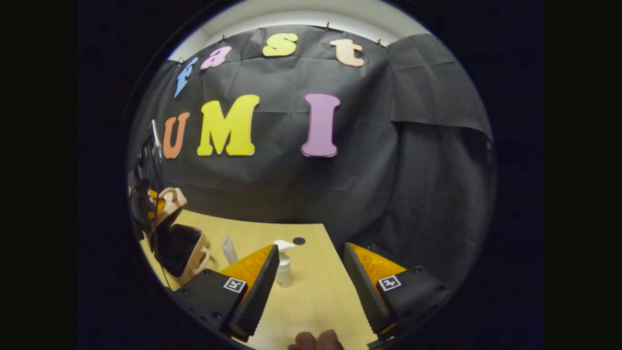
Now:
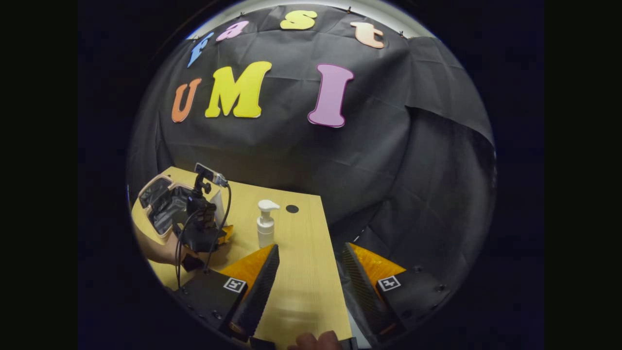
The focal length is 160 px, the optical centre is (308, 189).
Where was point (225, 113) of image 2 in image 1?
[218, 151]
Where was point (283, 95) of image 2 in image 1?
[274, 130]
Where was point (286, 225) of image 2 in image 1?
[296, 258]
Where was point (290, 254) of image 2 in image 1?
[310, 285]
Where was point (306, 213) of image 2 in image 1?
[313, 243]
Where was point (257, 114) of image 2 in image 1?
[251, 152]
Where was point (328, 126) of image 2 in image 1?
[322, 156]
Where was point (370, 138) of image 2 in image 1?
[362, 161]
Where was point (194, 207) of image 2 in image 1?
moved
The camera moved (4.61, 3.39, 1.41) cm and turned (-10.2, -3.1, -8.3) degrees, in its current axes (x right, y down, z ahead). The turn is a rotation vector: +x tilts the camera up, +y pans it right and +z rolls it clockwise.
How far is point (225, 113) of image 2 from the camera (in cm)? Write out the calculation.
In image 1: (218, 151)
Lens distortion: too large to triangulate
Estimated depth ≈ 61.5 cm
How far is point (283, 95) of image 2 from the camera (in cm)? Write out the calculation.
In image 1: (274, 130)
Lens distortion: too large to triangulate
Estimated depth ≈ 58.2 cm
